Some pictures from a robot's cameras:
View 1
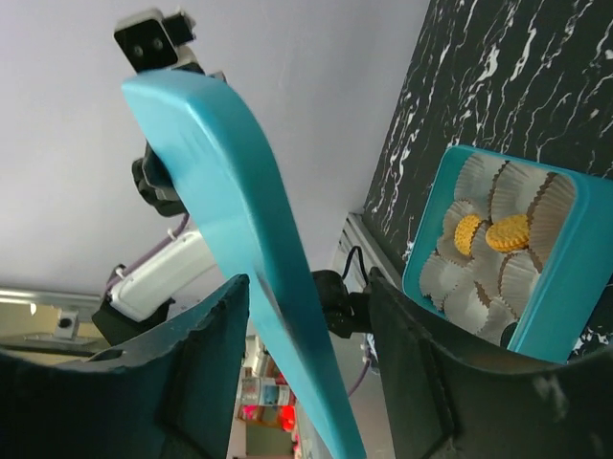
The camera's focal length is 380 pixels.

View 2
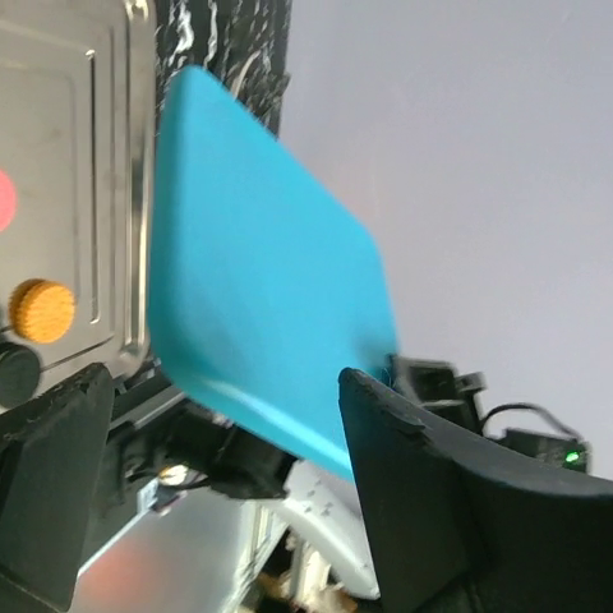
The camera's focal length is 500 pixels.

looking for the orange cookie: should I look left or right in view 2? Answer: left
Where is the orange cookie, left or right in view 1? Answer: right
